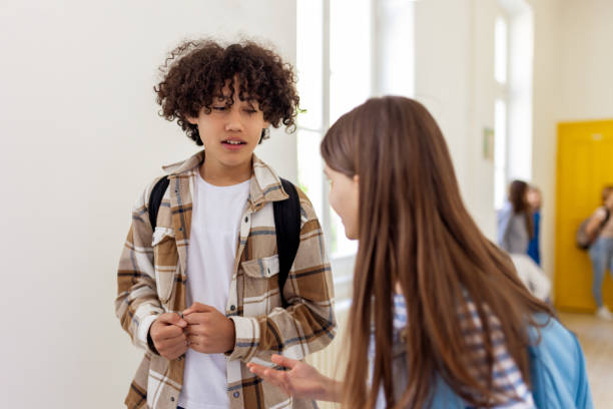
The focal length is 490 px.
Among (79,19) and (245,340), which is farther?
(79,19)

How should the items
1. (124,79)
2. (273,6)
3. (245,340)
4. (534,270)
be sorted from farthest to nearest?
1. (534,270)
2. (273,6)
3. (124,79)
4. (245,340)

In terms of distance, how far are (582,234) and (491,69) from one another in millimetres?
3054

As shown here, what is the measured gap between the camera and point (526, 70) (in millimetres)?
5559

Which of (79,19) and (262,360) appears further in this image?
(79,19)

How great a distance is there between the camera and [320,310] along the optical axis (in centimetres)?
120

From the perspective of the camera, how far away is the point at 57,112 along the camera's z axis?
1370 millimetres

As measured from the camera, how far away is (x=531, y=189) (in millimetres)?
5004

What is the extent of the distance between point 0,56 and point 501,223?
4386 mm

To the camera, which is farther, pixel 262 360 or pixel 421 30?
pixel 421 30

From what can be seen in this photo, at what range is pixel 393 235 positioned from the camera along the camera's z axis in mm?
821

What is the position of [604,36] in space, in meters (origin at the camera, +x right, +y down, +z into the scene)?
(3.71, -2.09, 6.10)

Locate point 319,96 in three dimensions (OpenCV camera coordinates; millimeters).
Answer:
(71, -611, 2783)

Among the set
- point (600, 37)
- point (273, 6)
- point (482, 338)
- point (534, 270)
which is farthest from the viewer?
point (600, 37)

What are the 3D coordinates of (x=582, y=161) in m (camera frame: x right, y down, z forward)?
(3.57, -0.55, 6.34)

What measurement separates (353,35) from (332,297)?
2.39 metres

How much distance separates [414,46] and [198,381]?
2.67 metres

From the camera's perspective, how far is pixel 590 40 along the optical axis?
622 centimetres

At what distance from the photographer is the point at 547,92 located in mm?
6148

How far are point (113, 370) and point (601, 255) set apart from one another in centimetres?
597

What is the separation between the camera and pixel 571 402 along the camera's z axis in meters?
0.81

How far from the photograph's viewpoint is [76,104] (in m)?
1.41

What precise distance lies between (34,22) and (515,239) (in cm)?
428
